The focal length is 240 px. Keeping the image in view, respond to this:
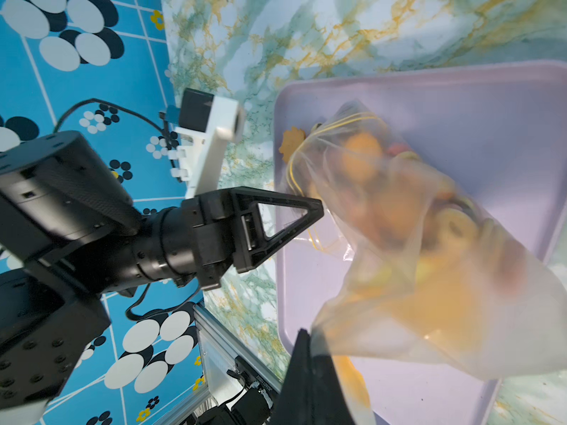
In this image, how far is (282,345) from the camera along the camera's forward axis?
1.295 feet

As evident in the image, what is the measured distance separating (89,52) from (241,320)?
546 mm

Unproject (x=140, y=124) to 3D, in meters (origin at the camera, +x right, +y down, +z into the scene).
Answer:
(-0.297, -0.174, 0.522)

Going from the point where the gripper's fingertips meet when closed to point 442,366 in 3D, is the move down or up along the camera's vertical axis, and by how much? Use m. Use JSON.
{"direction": "down", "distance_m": 0.091}

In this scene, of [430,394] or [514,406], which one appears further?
[430,394]

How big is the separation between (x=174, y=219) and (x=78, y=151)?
2.96 inches

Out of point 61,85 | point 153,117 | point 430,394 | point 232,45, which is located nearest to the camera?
point 430,394

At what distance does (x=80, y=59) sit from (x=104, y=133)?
0.381 feet

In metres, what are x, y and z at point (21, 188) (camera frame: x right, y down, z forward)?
(-0.158, -0.014, 0.158)

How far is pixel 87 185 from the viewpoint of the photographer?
0.588 ft

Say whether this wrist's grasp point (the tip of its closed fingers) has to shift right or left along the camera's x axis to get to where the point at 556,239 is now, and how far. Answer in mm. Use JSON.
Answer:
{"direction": "right", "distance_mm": 178}

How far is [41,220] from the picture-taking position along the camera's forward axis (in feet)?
0.553

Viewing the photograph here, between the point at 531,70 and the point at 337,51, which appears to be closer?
the point at 531,70

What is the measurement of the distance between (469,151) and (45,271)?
0.315 meters

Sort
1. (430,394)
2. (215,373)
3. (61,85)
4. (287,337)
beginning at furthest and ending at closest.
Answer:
(215,373) > (61,85) > (287,337) > (430,394)

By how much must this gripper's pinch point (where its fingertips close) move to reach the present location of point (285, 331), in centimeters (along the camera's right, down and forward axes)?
(-0.3, 13.3, 29.7)

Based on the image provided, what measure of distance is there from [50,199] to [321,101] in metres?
0.233

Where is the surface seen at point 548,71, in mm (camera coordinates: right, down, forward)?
(166, -83, 133)

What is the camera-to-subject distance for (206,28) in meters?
0.364

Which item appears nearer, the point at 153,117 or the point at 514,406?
the point at 514,406

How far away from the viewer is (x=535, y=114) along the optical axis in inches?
5.56

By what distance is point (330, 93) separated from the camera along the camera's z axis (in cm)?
24.1

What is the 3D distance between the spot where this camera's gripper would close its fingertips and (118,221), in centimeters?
17.4

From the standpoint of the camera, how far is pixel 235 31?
32.3 centimetres

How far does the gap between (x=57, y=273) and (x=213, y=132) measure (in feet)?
0.482

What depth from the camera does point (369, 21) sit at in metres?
0.202

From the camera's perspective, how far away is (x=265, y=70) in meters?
0.300
